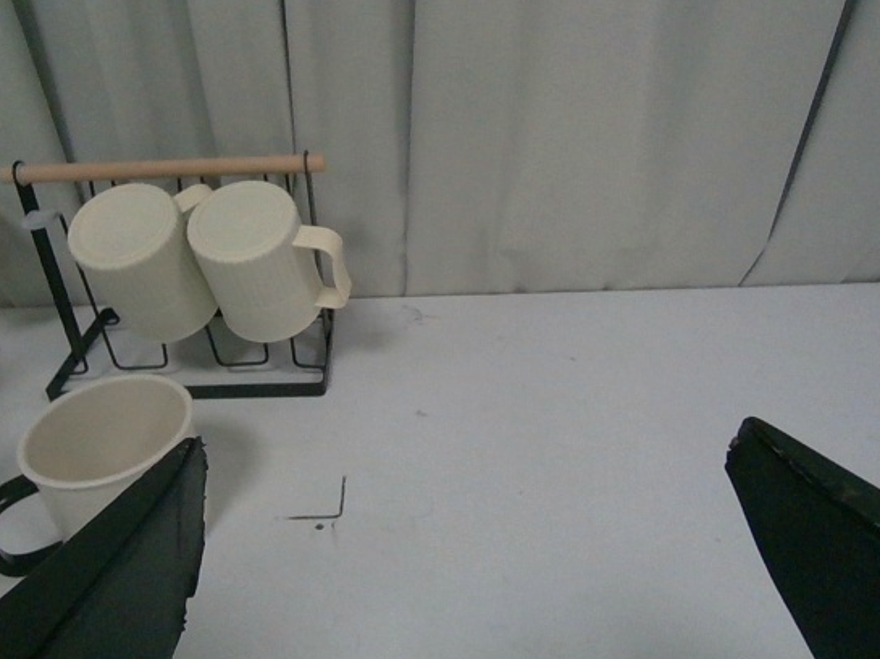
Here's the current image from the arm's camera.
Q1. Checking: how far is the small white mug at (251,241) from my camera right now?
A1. Its depth is about 0.424 metres.

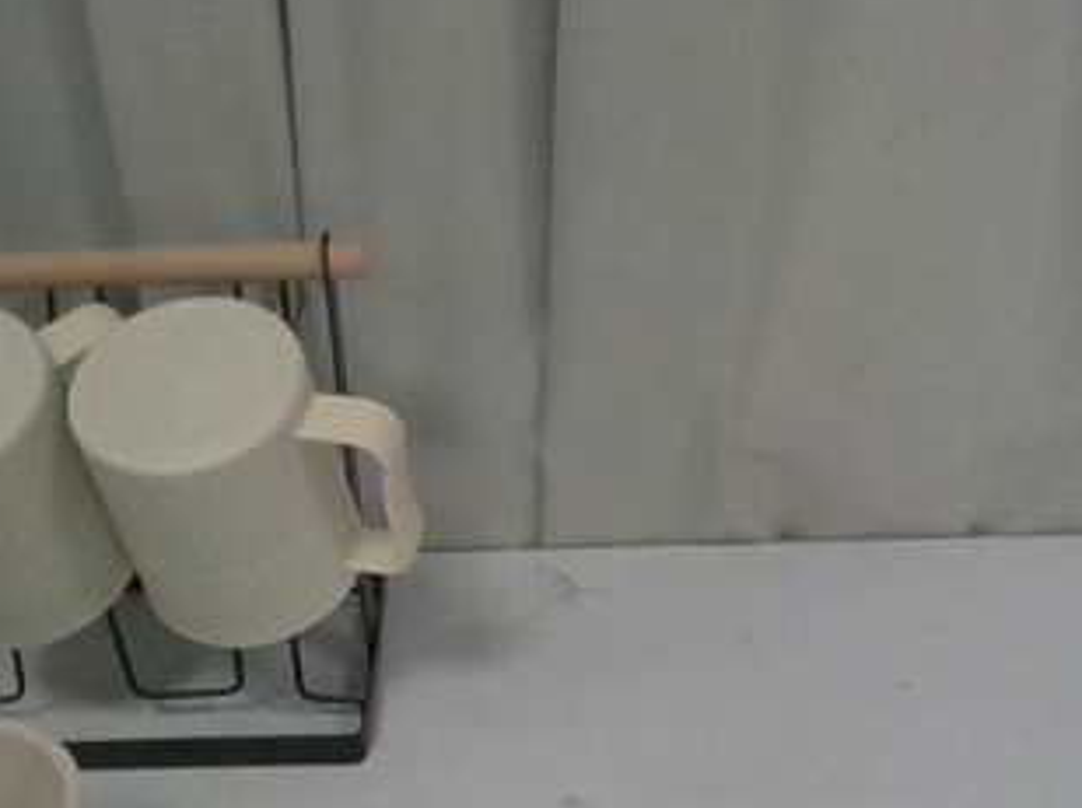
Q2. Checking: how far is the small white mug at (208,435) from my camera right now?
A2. Its depth is about 0.424 metres.

